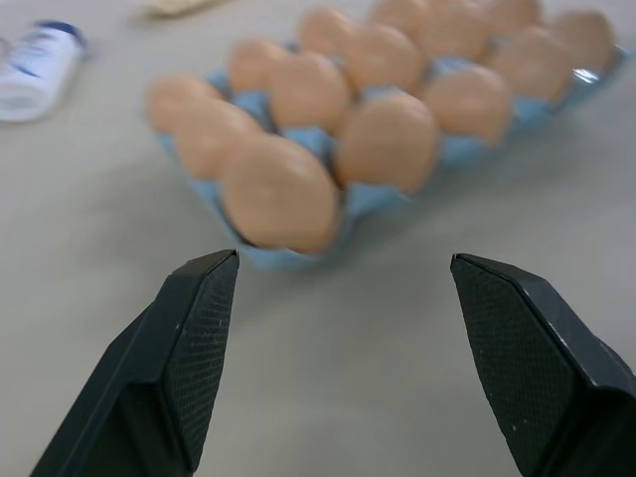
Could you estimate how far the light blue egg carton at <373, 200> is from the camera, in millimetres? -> 150 mm
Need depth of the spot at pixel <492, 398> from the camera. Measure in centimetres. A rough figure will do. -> 8 cm
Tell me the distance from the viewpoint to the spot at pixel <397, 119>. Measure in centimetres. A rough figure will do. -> 15 cm
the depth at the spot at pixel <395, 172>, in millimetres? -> 151 mm
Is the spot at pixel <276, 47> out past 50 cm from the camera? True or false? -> False
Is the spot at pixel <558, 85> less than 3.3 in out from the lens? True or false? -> False
